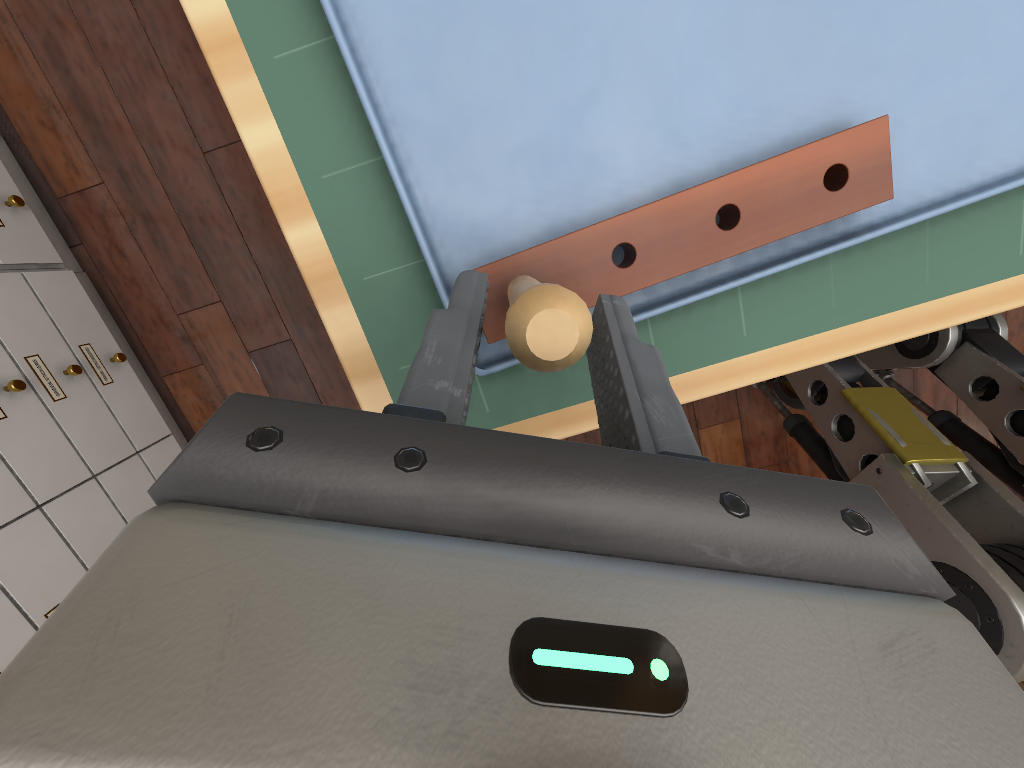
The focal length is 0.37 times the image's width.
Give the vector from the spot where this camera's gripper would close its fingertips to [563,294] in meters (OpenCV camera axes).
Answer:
(0.002, 0.007, -0.056)

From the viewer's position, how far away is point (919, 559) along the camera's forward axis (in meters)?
0.06

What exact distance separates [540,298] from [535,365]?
16 mm

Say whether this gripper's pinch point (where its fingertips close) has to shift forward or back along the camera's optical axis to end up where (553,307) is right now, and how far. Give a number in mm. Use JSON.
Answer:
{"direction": "back", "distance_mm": 59}

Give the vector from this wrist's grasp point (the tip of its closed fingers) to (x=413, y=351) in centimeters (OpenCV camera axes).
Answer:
(-6.4, 1.0, 7.9)

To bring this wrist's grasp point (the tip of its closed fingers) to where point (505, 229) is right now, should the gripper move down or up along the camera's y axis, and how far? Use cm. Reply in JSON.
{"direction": "up", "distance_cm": 5.0}

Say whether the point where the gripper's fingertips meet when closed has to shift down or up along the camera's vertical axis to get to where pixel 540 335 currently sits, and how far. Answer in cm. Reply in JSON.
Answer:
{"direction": "down", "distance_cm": 1.7}

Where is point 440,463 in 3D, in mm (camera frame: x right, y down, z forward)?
(-11, 12, 61)

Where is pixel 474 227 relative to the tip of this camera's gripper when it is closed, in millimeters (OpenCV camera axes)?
(-29, -50, 56)

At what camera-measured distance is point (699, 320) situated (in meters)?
0.23

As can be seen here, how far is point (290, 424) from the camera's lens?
62 millimetres

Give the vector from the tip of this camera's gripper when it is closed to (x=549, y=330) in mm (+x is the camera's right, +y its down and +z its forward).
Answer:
(-1, 16, -58)

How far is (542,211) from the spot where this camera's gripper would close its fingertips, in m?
0.08

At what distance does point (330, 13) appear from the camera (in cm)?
16.9

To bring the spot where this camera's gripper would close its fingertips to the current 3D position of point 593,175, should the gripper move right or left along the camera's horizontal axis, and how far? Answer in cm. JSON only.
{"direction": "right", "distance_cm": 3.0}

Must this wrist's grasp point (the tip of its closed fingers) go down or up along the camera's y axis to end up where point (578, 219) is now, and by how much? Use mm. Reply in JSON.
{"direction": "up", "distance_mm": 55}

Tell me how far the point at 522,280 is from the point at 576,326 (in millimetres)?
76

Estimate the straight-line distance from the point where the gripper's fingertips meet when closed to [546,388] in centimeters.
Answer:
9.3

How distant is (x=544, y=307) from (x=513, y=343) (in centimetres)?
1.2

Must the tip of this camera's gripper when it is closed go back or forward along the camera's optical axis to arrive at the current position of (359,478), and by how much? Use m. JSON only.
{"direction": "back", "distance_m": 0.093}
